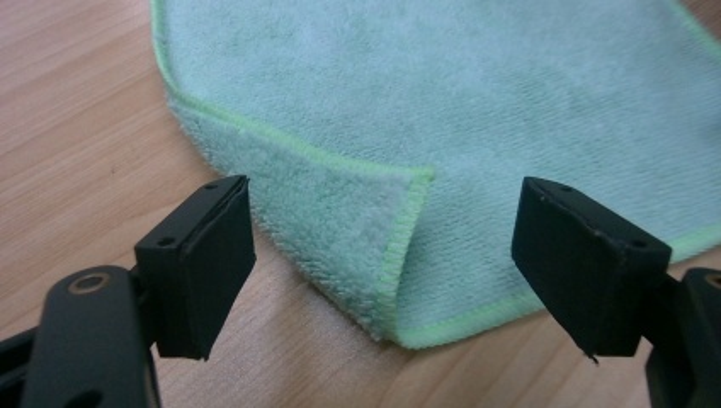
distance camera to the point at (233, 313): 13 cm.
the cloth at (475, 109) camera depth: 16 cm.
camera depth of the point at (313, 118): 16 cm.
the cloth at (475, 109) to the point at (313, 118) straight line: 7 cm.
